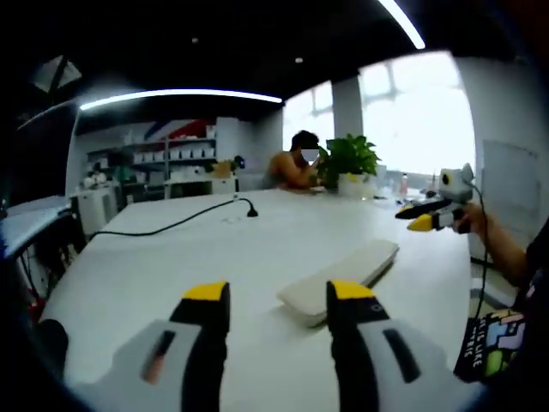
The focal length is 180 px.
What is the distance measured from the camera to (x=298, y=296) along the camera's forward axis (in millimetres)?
172

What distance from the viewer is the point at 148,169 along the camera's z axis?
364.3 centimetres

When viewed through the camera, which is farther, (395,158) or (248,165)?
(248,165)

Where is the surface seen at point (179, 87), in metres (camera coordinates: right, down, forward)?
(-1.919, -2.231, 2.522)

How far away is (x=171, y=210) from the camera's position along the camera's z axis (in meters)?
0.648

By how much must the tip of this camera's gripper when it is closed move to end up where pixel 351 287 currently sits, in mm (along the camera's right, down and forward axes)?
(46, 0, -29)

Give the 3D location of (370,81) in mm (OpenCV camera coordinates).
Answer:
(1449, -1953, 2111)

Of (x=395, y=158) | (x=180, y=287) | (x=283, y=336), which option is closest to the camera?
(x=283, y=336)

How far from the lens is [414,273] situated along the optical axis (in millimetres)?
215

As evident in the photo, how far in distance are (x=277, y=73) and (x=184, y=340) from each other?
3726 mm

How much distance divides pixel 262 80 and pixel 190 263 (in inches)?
150.99

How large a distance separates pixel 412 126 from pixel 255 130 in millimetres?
4505

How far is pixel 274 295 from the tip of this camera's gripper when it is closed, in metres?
0.105

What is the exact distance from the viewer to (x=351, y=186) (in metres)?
0.902

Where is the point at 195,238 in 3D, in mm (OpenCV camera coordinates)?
(-198, 80, 385)

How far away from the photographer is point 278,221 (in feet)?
1.728

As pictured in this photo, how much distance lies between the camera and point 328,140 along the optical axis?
98.8 cm

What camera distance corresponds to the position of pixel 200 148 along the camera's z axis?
438.1 centimetres

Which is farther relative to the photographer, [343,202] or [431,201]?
[343,202]

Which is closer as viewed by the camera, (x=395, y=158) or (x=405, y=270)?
(x=405, y=270)

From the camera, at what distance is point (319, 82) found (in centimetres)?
292.2

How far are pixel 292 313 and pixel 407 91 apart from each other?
9.323 ft

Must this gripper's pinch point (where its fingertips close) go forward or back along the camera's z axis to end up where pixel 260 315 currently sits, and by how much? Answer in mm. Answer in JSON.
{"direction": "forward", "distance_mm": 47}

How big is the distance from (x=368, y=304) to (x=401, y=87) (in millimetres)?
2885

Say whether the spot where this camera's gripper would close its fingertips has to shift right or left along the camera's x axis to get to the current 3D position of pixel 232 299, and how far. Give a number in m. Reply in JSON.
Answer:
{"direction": "left", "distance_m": 0.056}

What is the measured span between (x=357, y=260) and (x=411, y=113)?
2.566m

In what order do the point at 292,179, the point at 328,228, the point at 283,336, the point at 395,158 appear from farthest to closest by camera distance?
1. the point at 395,158
2. the point at 292,179
3. the point at 328,228
4. the point at 283,336
